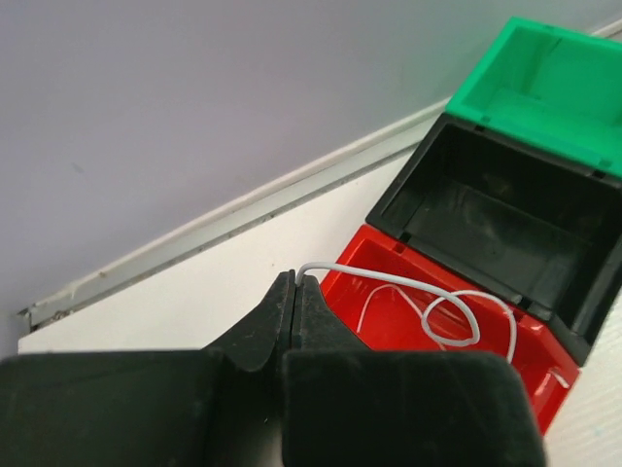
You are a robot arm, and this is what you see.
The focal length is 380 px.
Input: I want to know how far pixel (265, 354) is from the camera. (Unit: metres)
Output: 0.072 metres
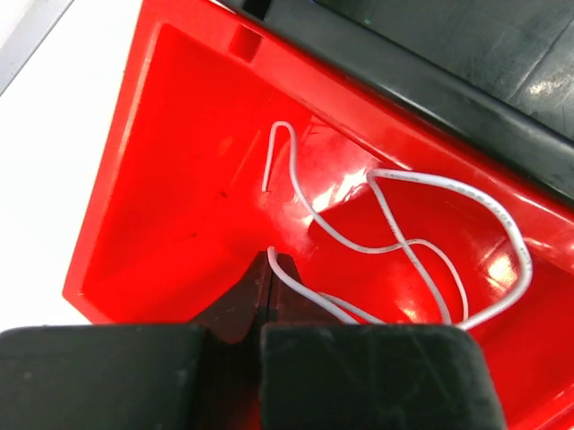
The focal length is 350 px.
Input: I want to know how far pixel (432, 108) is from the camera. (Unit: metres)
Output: 0.069 metres
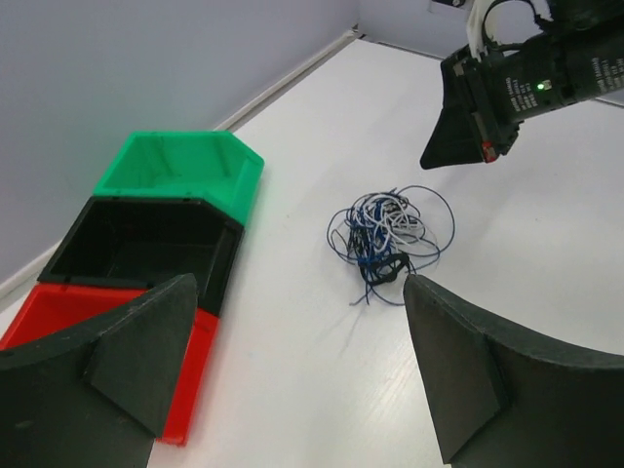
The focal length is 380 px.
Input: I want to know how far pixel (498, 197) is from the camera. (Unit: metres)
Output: 0.493 metres
